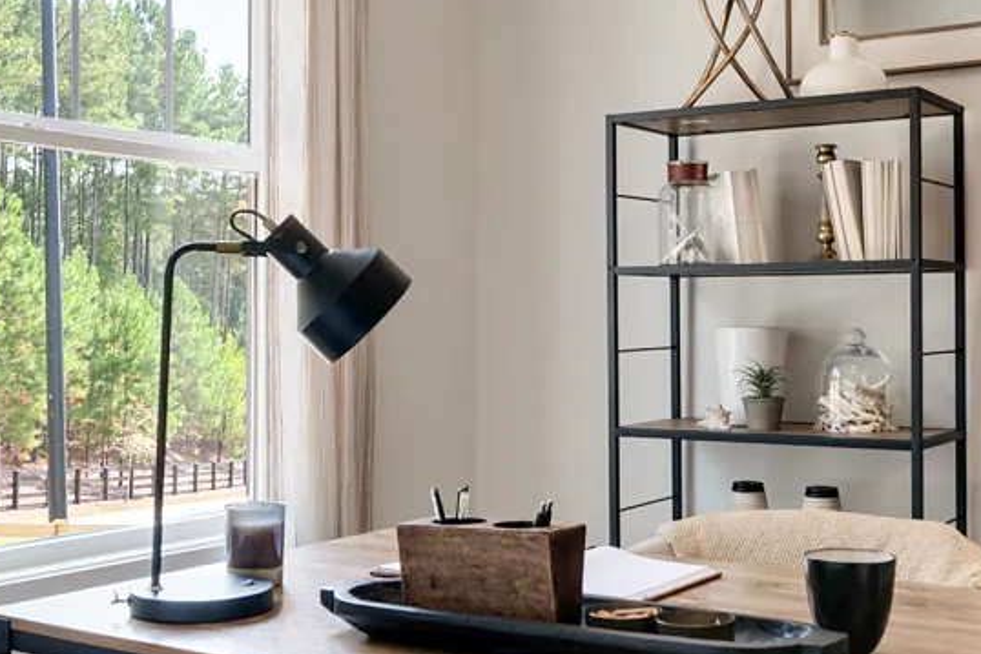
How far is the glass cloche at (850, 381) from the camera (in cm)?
331.6
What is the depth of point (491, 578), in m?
1.573
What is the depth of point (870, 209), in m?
3.258
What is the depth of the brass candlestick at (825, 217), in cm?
336.9
